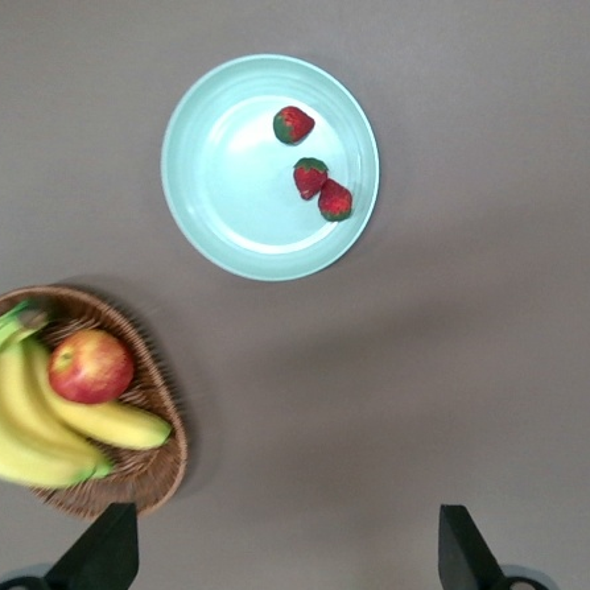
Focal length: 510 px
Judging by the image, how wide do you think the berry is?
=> 3.2 cm
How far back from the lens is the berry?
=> 44.6 cm
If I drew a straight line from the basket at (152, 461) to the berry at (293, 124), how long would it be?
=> 38.8 cm
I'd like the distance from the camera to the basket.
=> 57.1 cm
